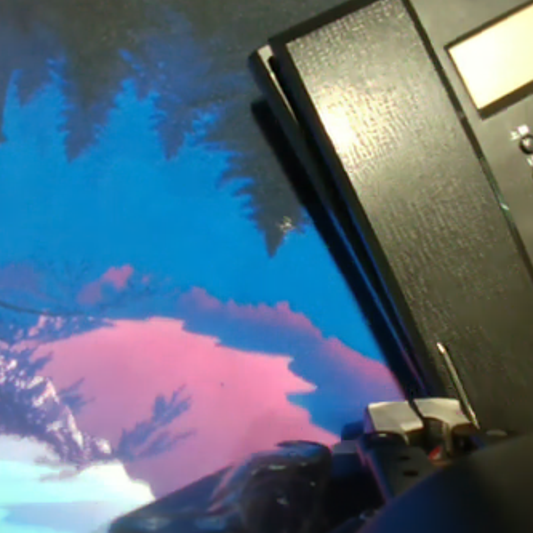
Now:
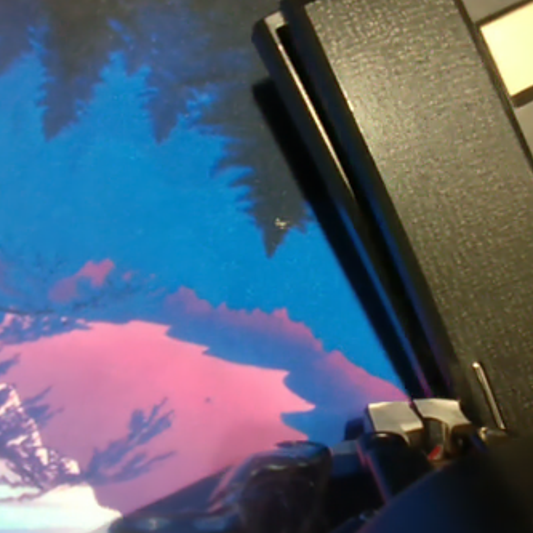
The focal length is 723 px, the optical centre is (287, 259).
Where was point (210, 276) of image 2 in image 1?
[219, 276]
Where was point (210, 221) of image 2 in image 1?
[217, 227]
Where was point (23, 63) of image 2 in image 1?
[44, 93]
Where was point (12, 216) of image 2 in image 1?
[41, 230]
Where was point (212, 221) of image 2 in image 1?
[218, 227]
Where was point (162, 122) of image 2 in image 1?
[171, 140]
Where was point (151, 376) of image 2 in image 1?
[170, 367]
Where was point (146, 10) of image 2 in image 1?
[152, 39]
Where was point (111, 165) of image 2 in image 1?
[127, 180]
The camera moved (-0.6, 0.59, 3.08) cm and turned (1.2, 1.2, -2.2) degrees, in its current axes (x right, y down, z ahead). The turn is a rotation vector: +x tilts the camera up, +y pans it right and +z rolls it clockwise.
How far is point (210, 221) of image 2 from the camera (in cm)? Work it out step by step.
Match in image 1: (217, 227)
Lens distortion: small
Without the rotation = (217, 227) rotated by (-1.2, -1.2, 2.2) degrees = (203, 239)
Shift in y = 239 - 221 = 18 px
Pixels from centre = 239 - 259 = -20 px
Depth = (focal length × move down - pixels from centre × move ahead) / shift = (723 × 0.59 - (-20) × 3.08) / 18 = (426.57 - (-61.6)) / 18 = 488.17 / 18 = 27.1 cm
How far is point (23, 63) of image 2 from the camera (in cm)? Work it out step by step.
Match in image 1: (44, 93)
Lens distortion: small
Without the rotation = (44, 93) rotated by (-1.2, -1.2, 2.2) degrees = (35, 98)
Shift in y = 98 - 63 = 35 px
Pixels from centre = 98 - 259 = -161 px
Depth = (focal length × move down - pixels from centre × move ahead) / shift = (723 × 0.59 - (-161) × 3.08) / 35 = (426.57 - (-495.88)) / 35 = 922.45 / 35 = 26.4 cm
